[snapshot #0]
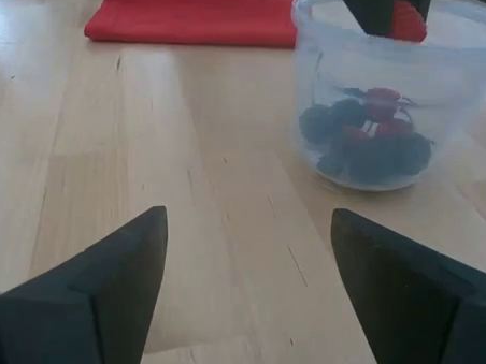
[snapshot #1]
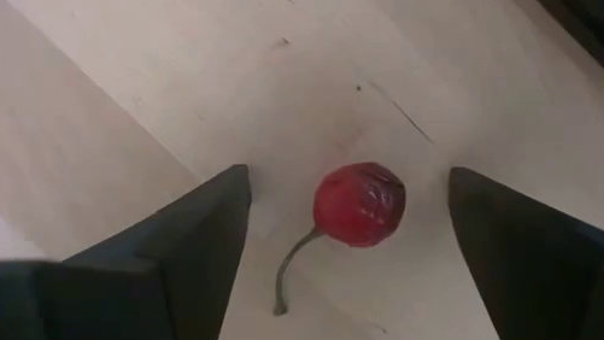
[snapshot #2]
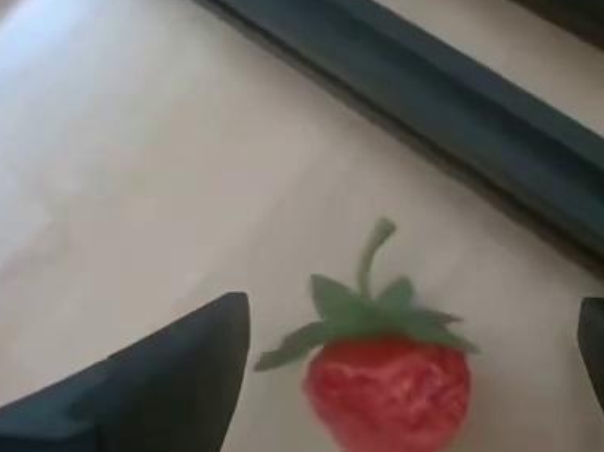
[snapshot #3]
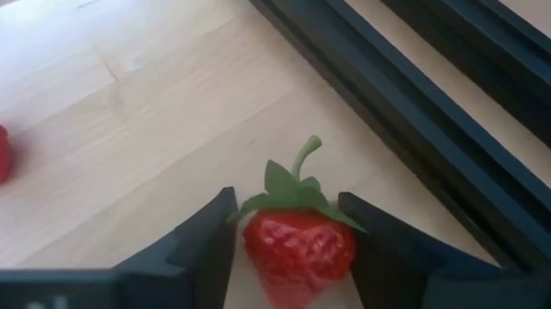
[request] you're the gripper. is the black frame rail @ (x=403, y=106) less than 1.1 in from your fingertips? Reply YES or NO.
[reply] NO
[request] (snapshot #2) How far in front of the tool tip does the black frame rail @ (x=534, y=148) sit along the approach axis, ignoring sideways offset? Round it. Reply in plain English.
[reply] 1 in.
